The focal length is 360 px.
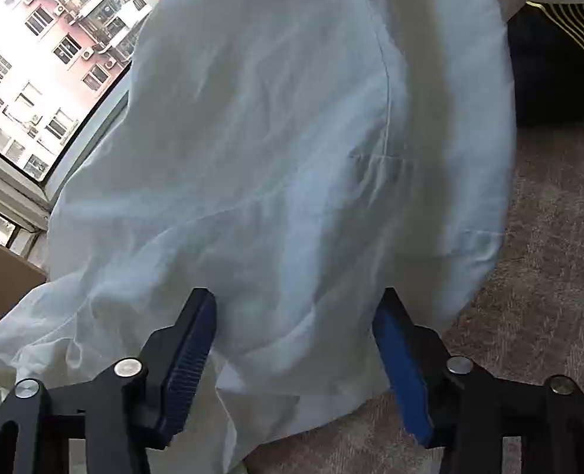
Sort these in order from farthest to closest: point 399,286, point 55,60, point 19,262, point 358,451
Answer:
point 55,60 > point 19,262 > point 358,451 > point 399,286

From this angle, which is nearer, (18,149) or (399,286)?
(399,286)

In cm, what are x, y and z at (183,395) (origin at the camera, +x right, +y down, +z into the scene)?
(-2.7, 4.0, 8.2)

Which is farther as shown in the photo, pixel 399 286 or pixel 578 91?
pixel 578 91

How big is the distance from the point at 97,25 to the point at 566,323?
2.006 feet

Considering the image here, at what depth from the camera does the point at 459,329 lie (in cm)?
13.5

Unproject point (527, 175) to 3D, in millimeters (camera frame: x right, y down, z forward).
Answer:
(112, -27, 146)

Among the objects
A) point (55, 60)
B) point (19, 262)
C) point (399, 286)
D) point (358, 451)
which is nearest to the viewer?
point (399, 286)

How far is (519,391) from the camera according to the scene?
65 mm

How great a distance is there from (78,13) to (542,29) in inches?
21.89

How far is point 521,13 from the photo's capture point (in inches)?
5.64

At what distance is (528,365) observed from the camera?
0.114m

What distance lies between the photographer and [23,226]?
396 mm

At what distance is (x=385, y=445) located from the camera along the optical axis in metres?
0.127

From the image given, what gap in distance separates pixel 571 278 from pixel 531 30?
0.136 meters

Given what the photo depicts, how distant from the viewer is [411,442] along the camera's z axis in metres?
0.123

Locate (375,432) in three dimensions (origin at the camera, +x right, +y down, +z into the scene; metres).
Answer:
(0.034, 0.082, 0.132)

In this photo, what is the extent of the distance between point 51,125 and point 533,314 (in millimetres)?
567

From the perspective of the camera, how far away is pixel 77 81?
42.8cm

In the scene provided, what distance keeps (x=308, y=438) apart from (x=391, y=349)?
0.080 meters

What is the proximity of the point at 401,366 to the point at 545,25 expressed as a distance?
19.7 cm

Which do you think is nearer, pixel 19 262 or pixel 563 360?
pixel 563 360

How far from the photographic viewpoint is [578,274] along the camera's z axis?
116mm
